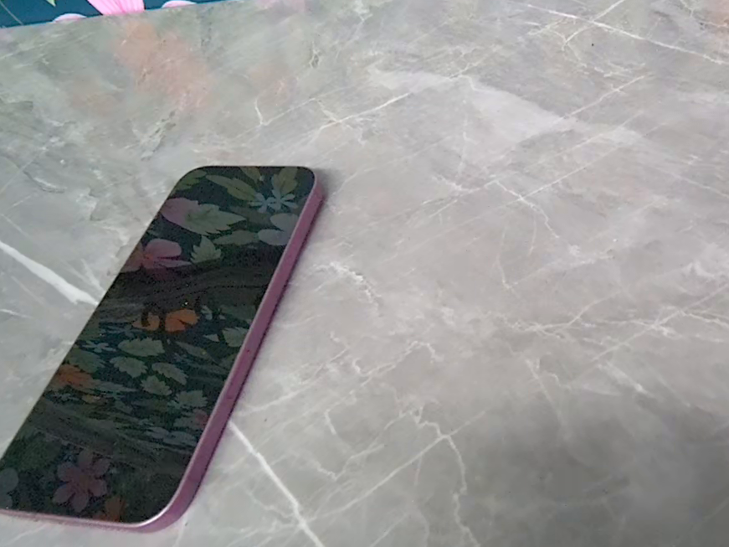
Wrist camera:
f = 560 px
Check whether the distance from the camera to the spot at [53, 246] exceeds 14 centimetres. Yes
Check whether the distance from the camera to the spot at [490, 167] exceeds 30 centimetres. No
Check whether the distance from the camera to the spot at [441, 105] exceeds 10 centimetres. Yes
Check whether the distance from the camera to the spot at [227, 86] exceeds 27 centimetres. Yes
